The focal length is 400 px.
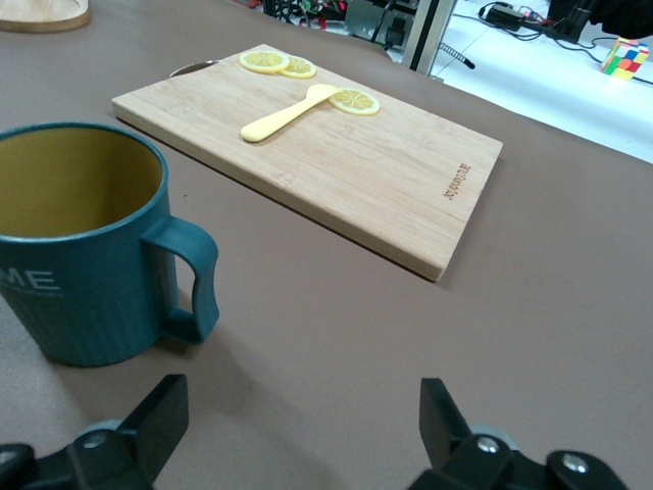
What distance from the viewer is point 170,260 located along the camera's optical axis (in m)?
0.195

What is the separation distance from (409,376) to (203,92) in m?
0.334

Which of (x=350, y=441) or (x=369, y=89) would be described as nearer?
(x=350, y=441)

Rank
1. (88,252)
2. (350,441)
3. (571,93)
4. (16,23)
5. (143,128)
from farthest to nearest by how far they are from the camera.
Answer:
(571,93), (16,23), (143,128), (350,441), (88,252)

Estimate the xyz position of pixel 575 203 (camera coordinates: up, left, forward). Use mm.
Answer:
(48, -257, 410)

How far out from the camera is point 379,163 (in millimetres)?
363

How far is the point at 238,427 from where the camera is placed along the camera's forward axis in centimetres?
19.6

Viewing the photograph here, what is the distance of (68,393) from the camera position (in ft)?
0.630

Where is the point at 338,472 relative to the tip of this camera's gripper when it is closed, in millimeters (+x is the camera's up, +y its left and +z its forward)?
(-46, -14, 26)

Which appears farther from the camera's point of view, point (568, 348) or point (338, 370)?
point (568, 348)

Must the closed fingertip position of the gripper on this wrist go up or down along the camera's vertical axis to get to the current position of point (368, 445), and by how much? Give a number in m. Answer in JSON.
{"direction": "down", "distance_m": 0.038}

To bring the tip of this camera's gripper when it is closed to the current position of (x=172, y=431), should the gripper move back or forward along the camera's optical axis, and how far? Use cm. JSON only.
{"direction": "back", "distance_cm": 2.7}

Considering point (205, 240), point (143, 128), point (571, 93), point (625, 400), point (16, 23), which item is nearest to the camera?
point (205, 240)

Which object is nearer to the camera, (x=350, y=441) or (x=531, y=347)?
(x=350, y=441)

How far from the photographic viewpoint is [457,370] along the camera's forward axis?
244mm

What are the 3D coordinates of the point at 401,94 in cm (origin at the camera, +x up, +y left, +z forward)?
(19.3, -8.9, 49.1)

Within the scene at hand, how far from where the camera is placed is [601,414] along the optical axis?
24.0 cm

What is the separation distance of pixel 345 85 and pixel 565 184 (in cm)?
27.5

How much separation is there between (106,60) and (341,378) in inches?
17.38

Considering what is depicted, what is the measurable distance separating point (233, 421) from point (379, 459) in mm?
76

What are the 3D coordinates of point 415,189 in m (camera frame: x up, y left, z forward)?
(0.052, -0.075, 0.345)

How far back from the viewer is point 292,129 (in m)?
0.376

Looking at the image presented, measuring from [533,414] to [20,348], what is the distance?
0.284m

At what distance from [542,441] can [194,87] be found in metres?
0.416

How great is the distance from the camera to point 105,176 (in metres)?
0.209

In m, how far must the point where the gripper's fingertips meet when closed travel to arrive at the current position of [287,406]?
0.050

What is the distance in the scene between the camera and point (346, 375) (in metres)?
0.227
